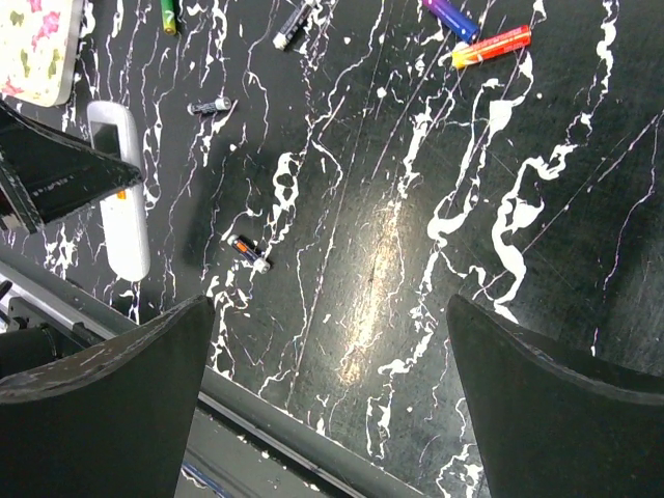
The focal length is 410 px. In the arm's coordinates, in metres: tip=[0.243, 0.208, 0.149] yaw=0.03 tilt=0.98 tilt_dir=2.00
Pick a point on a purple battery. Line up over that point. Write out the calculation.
Purple battery: pixel (467, 30)
Going straight down, the gripper lands at: (436, 282)
Gap right in the picture ≈ 0.025 m
Gap up in the picture ≈ 0.152 m
Picture right, in the arm's axes = (cos(yaw), sin(yaw)) = (cos(0.03), sin(0.03)) = (1.000, 0.030)
Picture up, in the arm's axes = (-sin(yaw), cos(yaw)) = (-0.030, 1.000)
Move = gap right × picture right + gap up × picture up = 0.025 × (1.000, 0.030) + 0.152 × (-0.030, 1.000) = (0.020, 0.153) m
Goal = tip + move = (0.243, 0.208) + (0.020, 0.153) = (0.263, 0.361) m
Distance to move = √(0.020² + 0.153²) = 0.154 m
Lined up already (within 0.02 m)? 0.154 ≥ 0.02, so no
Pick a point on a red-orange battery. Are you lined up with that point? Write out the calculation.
Red-orange battery: pixel (513, 40)
Going straight down, the gripper lands at: (436, 282)
Gap right in the picture ≈ 0.049 m
Gap up in the picture ≈ 0.141 m
Picture right, in the arm's axes = (cos(yaw), sin(yaw)) = (cos(0.03), sin(0.03)) = (1.000, 0.030)
Picture up, in the arm's axes = (-sin(yaw), cos(yaw)) = (-0.030, 1.000)
Move = gap right × picture right + gap up × picture up = 0.049 × (1.000, 0.030) + 0.141 × (-0.030, 1.000) = (0.045, 0.142) m
Goal = tip + move = (0.243, 0.208) + (0.045, 0.142) = (0.288, 0.350) m
Distance to move = √(0.045² + 0.142²) = 0.149 m
Lined up (within 0.02 m)? 0.149 ≥ 0.02, so no
